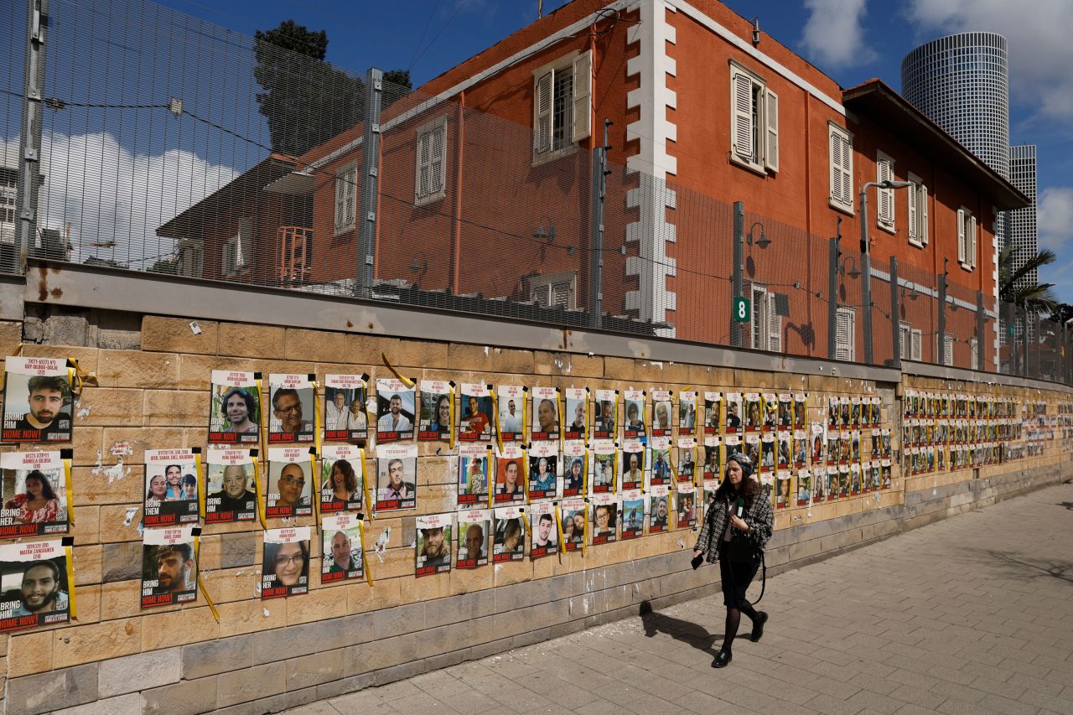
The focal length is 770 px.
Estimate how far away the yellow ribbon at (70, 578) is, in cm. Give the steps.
Edge pixels: (68, 537), (71, 619)
Real size ~ 42.0 cm
Size in pixels = sqrt((71 - 68)**2 + (619 - 537)**2) = 82 px
Depth = focal length * real size / size in pixels = 770 * 42.0 / 82 = 394.4 cm
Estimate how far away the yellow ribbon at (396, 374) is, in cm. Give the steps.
Edge pixels: (381, 355), (414, 386)
Real size ~ 31.4 cm
Size in pixels = sqrt((414 - 381)**2 + (386 - 355)**2) = 45 px
Depth = focal length * real size / size in pixels = 770 * 31.4 / 45 = 537.3 cm
